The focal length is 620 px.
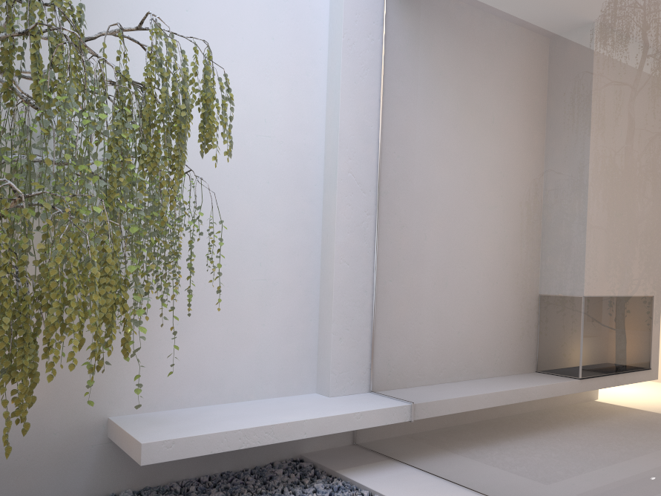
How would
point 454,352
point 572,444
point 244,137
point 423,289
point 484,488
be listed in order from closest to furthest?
point 572,444 < point 484,488 < point 454,352 < point 423,289 < point 244,137

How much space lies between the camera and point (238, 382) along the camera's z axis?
160 inches

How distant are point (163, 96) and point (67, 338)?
61.2 inches

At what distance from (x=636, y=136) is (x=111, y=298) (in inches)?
79.7

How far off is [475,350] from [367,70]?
2038 millimetres

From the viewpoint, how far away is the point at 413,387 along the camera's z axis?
379 cm

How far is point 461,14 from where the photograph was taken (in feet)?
11.8

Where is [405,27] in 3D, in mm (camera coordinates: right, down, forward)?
(447, -1393, 4106)

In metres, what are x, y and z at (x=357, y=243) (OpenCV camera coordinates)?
(0.17, -0.03, 4.22)

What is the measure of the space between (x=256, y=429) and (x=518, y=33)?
2404 millimetres

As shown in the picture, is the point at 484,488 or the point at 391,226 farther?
the point at 391,226

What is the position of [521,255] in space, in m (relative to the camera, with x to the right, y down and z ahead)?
(0.93, 0.03, 3.02)

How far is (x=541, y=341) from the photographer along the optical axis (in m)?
2.86

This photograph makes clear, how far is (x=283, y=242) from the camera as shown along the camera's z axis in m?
4.20

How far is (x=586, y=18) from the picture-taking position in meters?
2.74

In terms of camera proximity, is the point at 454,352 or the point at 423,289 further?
the point at 423,289

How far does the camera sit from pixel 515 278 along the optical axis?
10.00 feet

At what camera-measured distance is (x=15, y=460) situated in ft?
11.7

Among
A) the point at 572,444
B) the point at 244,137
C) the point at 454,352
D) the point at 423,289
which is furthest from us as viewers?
the point at 244,137

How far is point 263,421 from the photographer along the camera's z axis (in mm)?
3486

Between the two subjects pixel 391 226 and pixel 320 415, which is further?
pixel 391 226

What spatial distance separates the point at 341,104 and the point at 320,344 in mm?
1541

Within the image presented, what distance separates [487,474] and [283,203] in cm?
212
